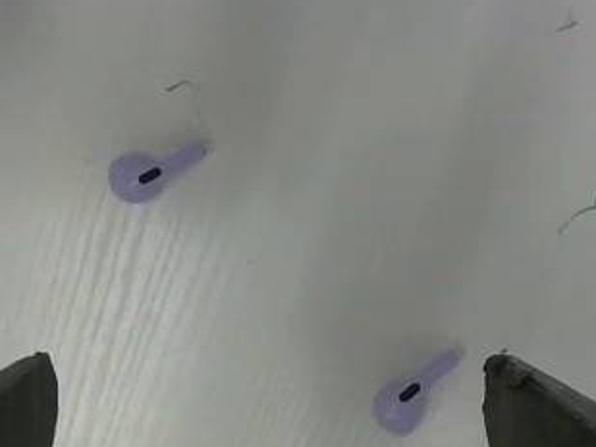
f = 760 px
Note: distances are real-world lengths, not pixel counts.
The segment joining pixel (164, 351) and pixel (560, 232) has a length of 13.5 centimeters.
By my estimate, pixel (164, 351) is 25.3 centimeters from the camera.
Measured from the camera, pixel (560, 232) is 24.1 centimeters away.
